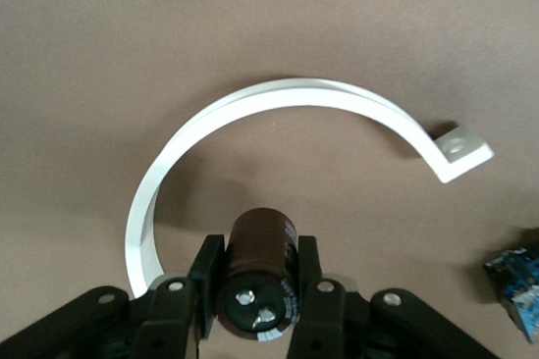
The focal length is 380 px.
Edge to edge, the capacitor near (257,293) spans 2.5 cm.
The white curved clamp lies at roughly 16.9 cm from the camera.
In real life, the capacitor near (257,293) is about 5.1 cm long.
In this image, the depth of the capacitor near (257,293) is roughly 12.8 cm.
